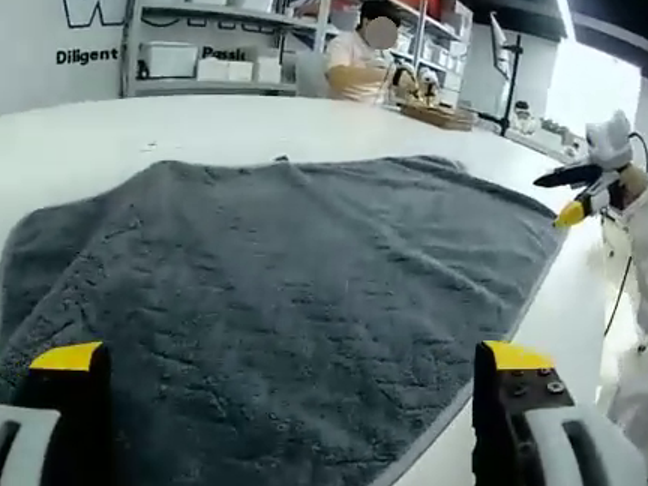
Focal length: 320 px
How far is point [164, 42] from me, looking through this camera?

About 170.0 centimeters.

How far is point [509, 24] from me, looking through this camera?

About 406.6 centimeters.

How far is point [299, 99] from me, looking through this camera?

About 114.4 centimeters.

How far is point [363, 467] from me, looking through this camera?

About 11.2 centimeters.

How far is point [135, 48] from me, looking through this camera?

About 144.4 centimeters.

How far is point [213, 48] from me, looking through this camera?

About 230.7 centimeters.

